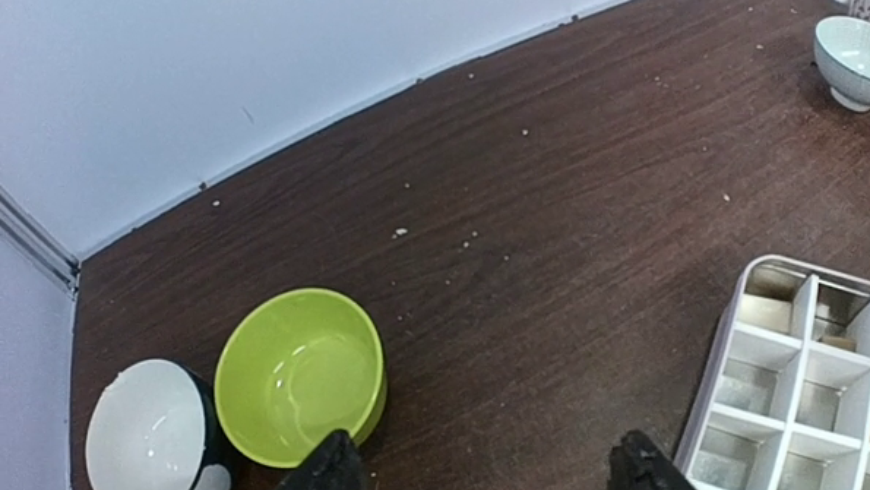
To slide the green bowl at (300, 376) to the horizontal centre of the photo, which way should it move, left or right?
Answer: right
Suppose the photo fades out column by column, beginning on the right. Is the green bowl at (300, 376) gone before the middle of the picture?
Answer: no
In a horizontally flipped, selfie-style version of this photo, is the white bowl at (863, 81) on the left or right?
Answer: left
